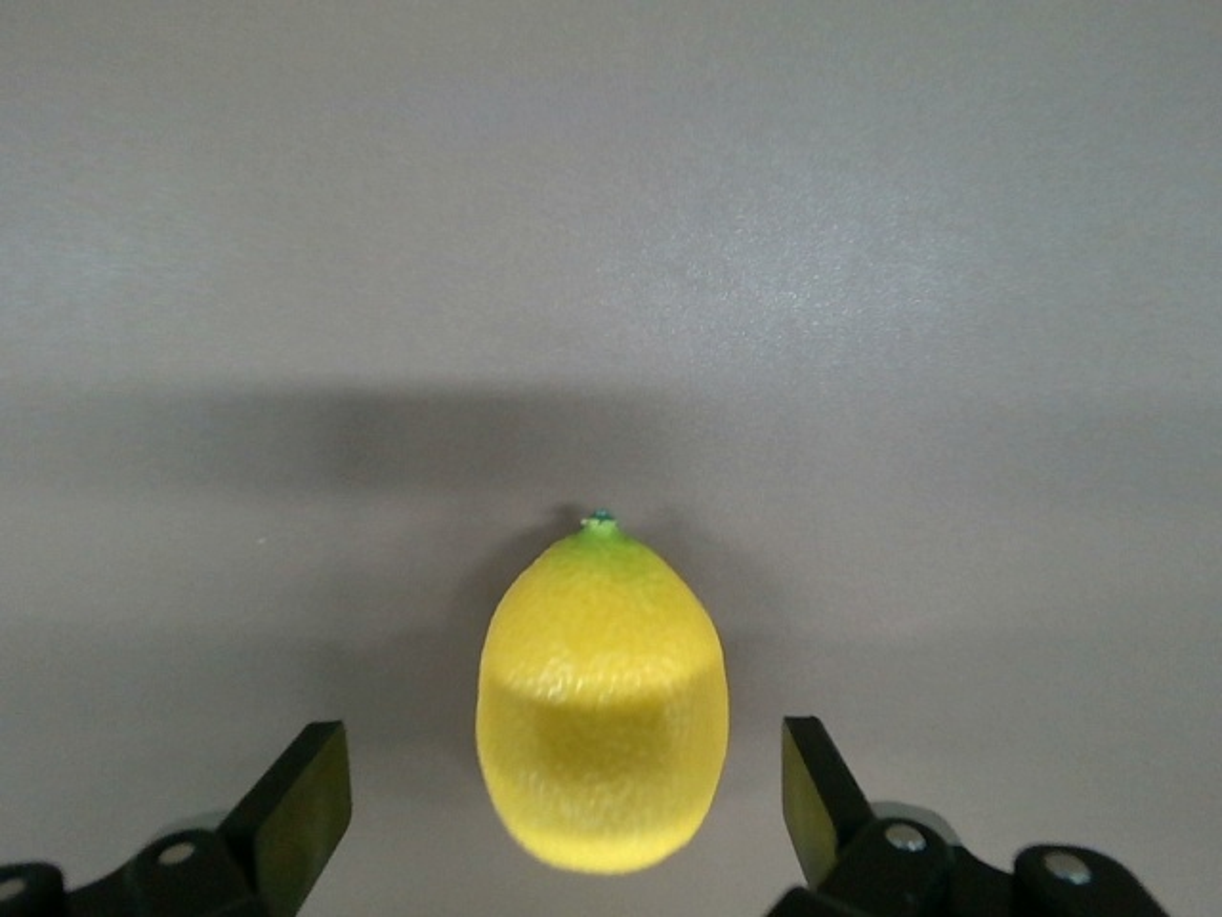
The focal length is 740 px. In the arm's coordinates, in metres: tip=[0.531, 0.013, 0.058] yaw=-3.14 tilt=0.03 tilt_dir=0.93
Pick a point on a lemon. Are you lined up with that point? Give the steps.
Lemon: pixel (604, 698)
Spot straight below the gripper: (567, 730)
Offset right in the image ≈ 0.009 m
Offset up in the image ≈ 0.012 m
Image right, in the arm's axes = (cos(yaw), sin(yaw)) = (cos(-3.14), sin(-3.14)) = (-1.000, -0.002)
Image up, in the arm's axes = (-sin(yaw), cos(yaw)) = (0.002, -1.000)
Move = offset right × image right + offset up × image up = 0.009 × (-1.000, -0.002) + 0.012 × (0.002, -1.000) = (-0.009, -0.012) m
Target = tip + move = (0.531, 0.013) + (-0.009, -0.012) = (0.522, 0.001) m
Distance to move = √((-0.009)² + (-0.012)²) = 0.015 m
Lined up (within 0.02 m)? 0.015 < 0.02, so yes
